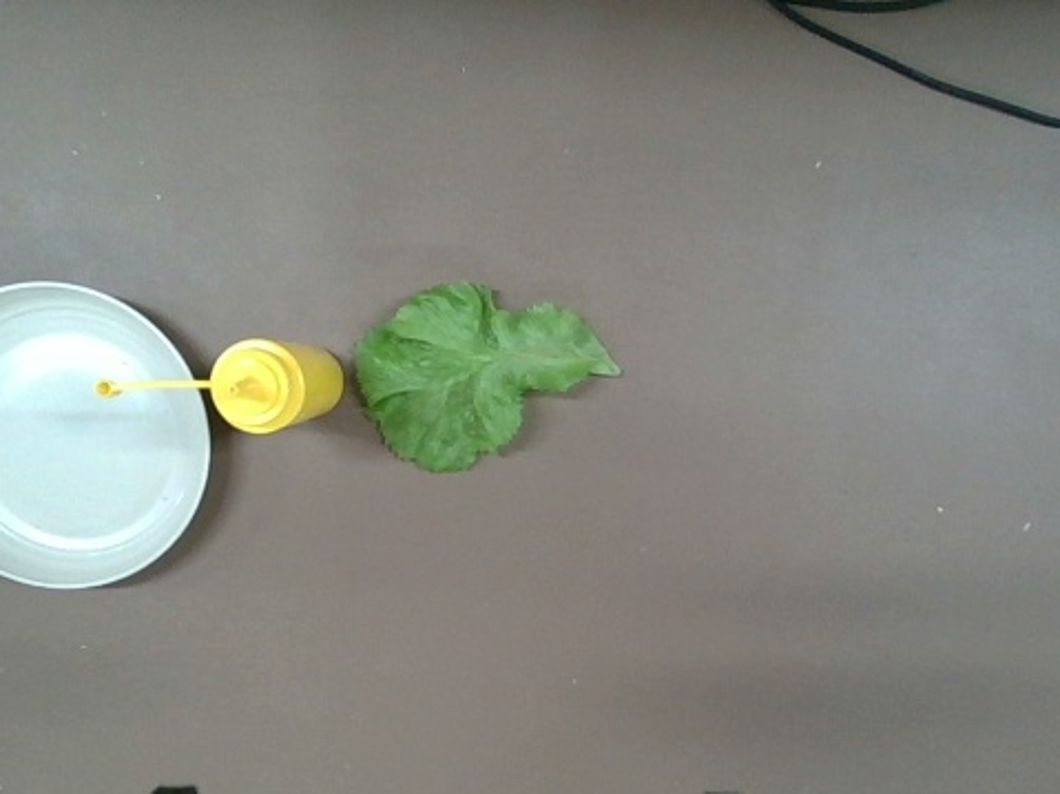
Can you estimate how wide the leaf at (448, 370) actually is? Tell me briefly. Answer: The true width of the leaf at (448, 370) is 142 millimetres.
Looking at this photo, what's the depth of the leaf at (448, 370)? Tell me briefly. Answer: The estimated depth of the leaf at (448, 370) from the camera is 558 millimetres.
